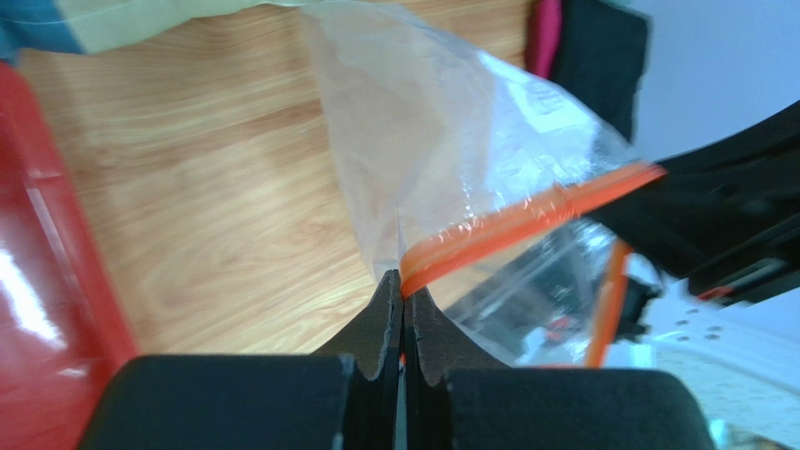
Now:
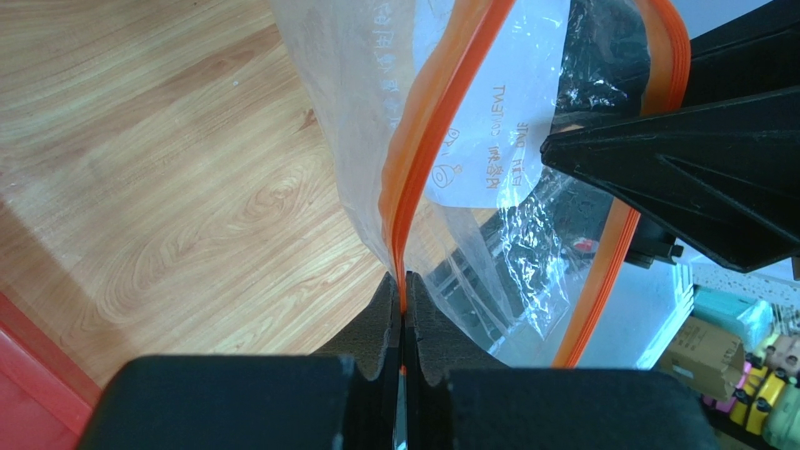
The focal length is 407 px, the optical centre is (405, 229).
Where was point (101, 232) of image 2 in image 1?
[171, 230]
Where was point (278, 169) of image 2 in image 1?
[321, 205]
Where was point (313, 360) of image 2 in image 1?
on the gripper
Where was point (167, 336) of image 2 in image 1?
[196, 336]
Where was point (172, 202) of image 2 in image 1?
[232, 216]
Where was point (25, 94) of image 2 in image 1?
[152, 111]
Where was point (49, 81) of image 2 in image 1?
[171, 104]
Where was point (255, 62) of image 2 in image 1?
[322, 117]
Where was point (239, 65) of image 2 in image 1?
[309, 118]
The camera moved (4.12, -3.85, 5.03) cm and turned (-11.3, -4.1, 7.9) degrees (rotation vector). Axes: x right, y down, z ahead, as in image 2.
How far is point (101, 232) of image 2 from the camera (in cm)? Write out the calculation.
Same point in image 1: (171, 230)
Lens distortion: small
With the camera's turn undone = (171, 230) rotated by (11.3, 4.1, -7.9) degrees = (203, 180)
Disparity in x = 203 − 101 = 102 px
Pixels from centre = 203 − 405 = -202 px
Depth = (focal length × move right − pixels from centre × move ahead) / disparity = (407 × 4.12 − (-202) × 5.03) / 102 = (1676.84 − (-1016.06)) / 102 = 2692.9 / 102 = 26.4 cm
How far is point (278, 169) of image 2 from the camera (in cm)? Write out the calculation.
Same point in image 1: (321, 205)
Lens distortion: small
With the camera's turn undone = (321, 205) rotated by (11.3, 4.1, -7.9) degrees = (341, 134)
Disparity in x = 341 − 278 = 63 px
Pixels from centre = 341 − 405 = -64 px
Depth = (focal length × move right − pixels from centre × move ahead) / disparity = (407 × 4.12 − (-64) × 5.03) / 63 = (1676.84 − (-321.92)) / 63 = 1998.76 / 63 = 31.7 cm
